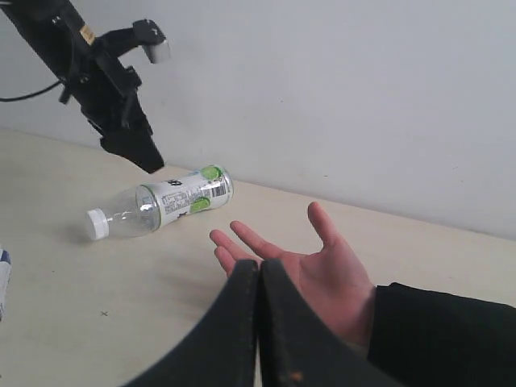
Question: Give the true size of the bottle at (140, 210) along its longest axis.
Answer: Roughly 22.1 centimetres at its longest.

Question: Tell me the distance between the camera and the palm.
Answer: 35.3 centimetres.

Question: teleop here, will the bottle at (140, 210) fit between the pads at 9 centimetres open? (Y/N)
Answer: Y

